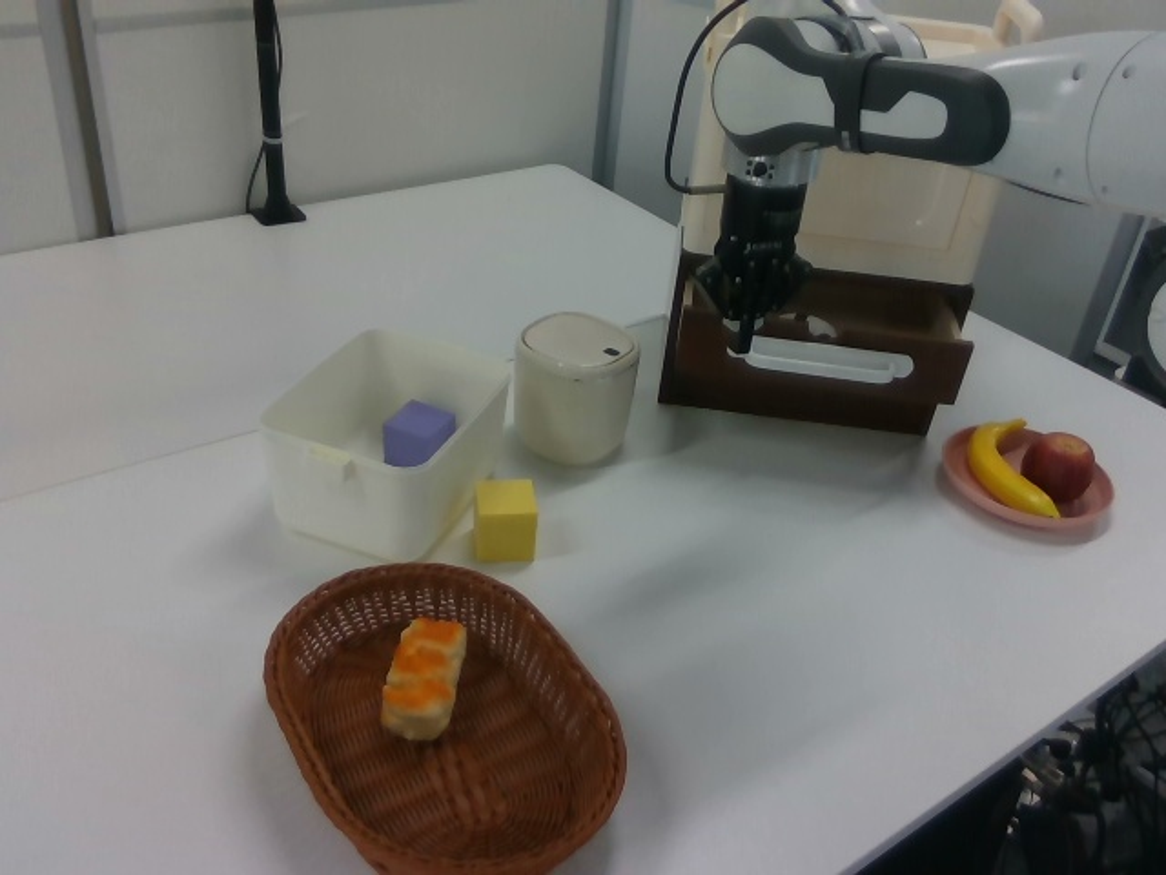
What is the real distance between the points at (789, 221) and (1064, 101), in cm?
34.3
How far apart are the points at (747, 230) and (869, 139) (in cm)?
24.8
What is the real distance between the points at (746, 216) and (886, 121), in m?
0.260
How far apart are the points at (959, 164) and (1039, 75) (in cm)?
7.1
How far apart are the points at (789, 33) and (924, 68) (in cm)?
12.6
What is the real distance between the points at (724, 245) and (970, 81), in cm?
35.5
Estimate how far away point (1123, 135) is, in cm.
65.5
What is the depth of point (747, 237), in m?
1.012
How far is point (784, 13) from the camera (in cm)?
90.8
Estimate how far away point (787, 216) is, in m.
1.001
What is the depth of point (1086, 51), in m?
0.683
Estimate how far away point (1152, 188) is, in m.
0.656
